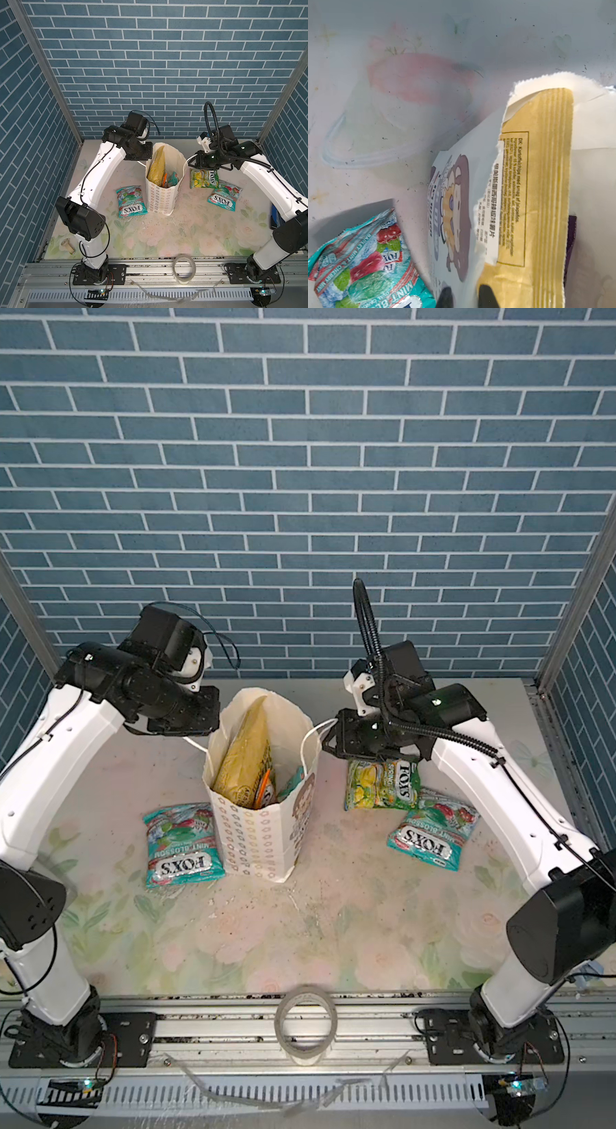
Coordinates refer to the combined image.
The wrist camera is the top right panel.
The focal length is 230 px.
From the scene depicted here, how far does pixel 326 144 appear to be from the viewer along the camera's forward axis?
0.340 metres

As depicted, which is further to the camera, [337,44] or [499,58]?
[499,58]

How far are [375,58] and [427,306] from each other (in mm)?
354

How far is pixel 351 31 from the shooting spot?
1.177 ft

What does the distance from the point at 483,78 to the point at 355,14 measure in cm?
21.5

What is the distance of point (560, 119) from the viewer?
0.123 m

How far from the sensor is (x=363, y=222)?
0.343 meters

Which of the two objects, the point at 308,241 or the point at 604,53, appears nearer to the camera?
the point at 308,241

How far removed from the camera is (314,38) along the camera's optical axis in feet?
1.142

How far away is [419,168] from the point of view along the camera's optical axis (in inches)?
14.27

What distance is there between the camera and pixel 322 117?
34.1 centimetres

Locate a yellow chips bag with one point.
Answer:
[536,187]

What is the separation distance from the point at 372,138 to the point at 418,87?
0.335ft

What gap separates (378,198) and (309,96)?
169 mm

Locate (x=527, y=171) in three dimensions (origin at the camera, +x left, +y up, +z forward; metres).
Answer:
(-0.036, -0.010, 0.129)

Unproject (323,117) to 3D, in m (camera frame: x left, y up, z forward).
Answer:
(0.200, 0.048, 0.342)

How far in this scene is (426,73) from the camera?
0.375m
